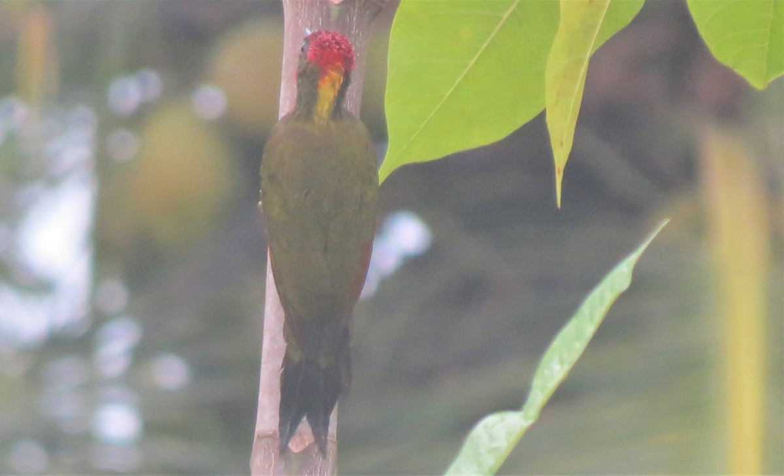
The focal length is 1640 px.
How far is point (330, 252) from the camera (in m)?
0.867
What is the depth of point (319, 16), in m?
0.808
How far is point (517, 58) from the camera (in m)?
0.750
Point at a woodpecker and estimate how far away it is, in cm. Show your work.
Pixel: (320, 231)
Endpoints: (317, 444), (326, 31)
Size in pixels = √((326 − 317)² + (444 − 31)²) = 413 px
Real size ≈ 22.0 cm
Distance from the camera = focal length × real size ÷ size in pixels = 1640 × 22.0 ÷ 413 = 87.4 cm
